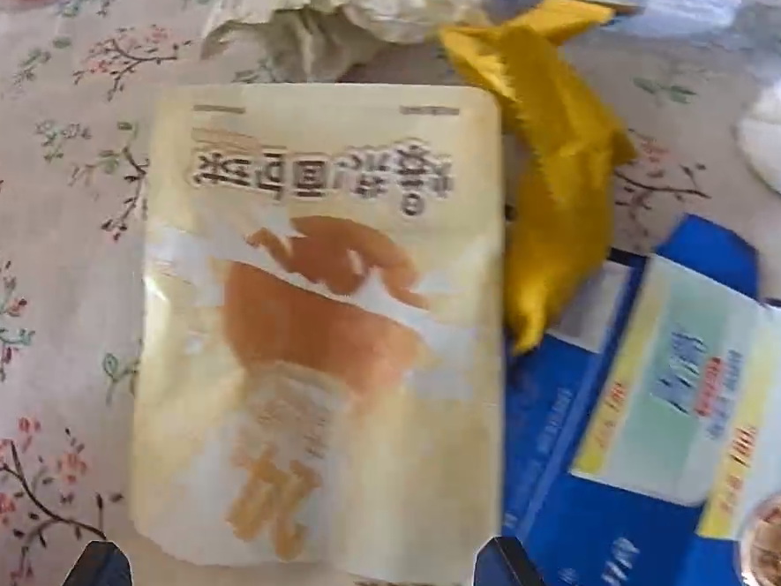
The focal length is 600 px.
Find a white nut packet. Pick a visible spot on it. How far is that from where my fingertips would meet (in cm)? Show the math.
Where the fingertips would meet: pixel (306, 528), depth ≈ 12.9 cm
White nut packet: pixel (320, 380), depth ≈ 15.6 cm
Forward = object depth − fingertip depth = 15.6 − 12.9 = 2.7 cm
Right of the fingertips ≈ 0.4 cm
Down from the fingertips ≈ -3.2 cm
Total distance = √(forward² + right² + down²) = √(2.7² + 0.4² + (-3.2)²) = 4.2 cm
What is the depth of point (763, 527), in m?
0.13
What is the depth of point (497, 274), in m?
0.16
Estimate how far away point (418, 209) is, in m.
0.16
